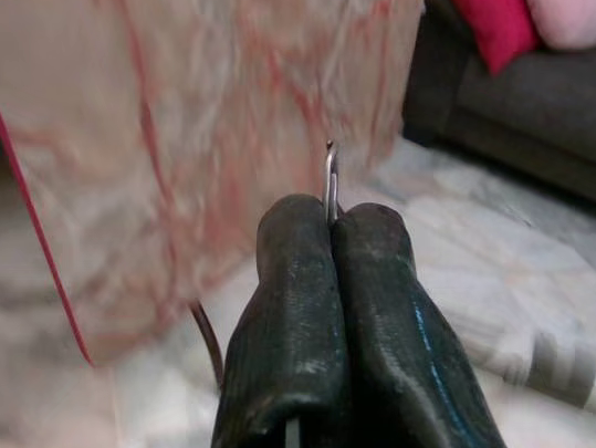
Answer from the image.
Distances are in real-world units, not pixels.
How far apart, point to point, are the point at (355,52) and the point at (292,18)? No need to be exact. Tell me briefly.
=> Approximately 8 in.
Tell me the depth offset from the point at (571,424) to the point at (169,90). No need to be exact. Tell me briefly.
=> Approximately -15 in.
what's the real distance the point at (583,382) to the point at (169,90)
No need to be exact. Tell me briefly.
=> Around 39 in.
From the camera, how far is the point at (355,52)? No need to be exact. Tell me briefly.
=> 31 in or so.
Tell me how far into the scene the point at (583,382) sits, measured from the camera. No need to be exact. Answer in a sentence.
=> It's about 38 in away.
